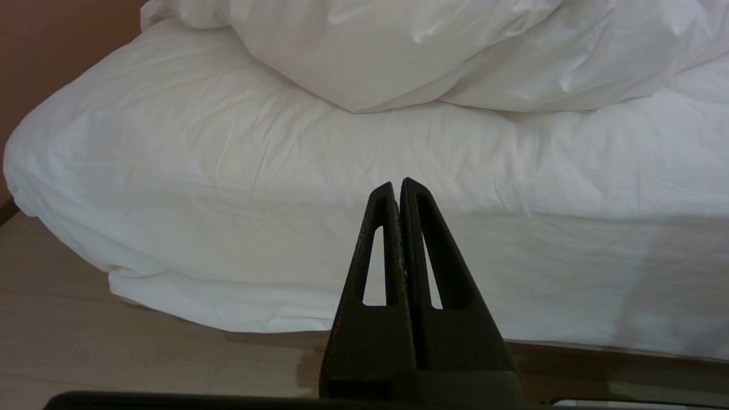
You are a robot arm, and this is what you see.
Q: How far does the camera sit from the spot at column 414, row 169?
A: It's about 40.1 centimetres away.
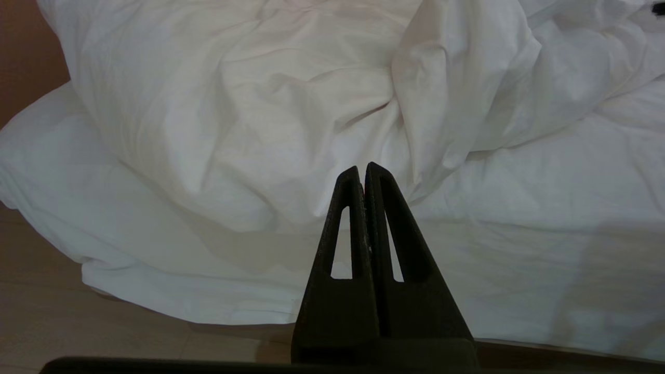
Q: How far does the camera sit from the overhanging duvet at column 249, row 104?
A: It's about 29.8 centimetres away.
